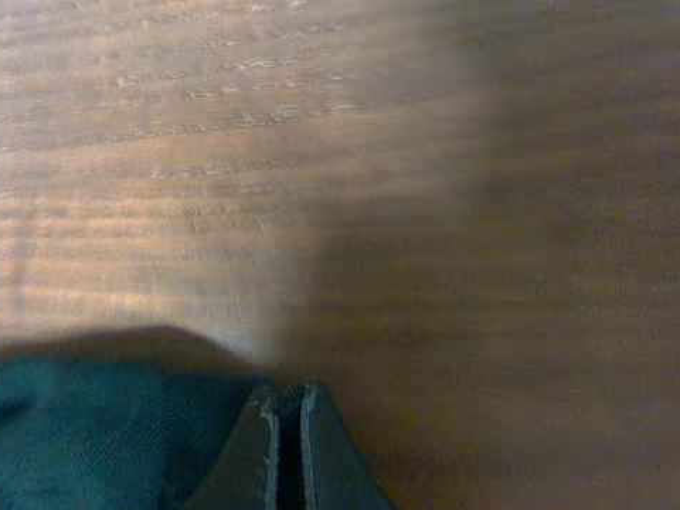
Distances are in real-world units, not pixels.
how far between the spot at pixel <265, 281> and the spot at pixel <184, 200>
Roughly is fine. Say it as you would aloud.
Three centimetres
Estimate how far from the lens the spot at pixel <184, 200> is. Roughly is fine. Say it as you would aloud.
Twelve centimetres
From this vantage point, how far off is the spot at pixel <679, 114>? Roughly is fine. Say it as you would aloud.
Eleven centimetres
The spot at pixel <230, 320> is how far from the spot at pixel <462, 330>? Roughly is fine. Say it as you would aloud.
Six centimetres
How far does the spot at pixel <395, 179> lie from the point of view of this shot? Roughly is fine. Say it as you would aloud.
Eleven centimetres
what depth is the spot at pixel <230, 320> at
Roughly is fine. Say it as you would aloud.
Eleven centimetres
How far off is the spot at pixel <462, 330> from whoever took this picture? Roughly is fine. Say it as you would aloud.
Eleven centimetres
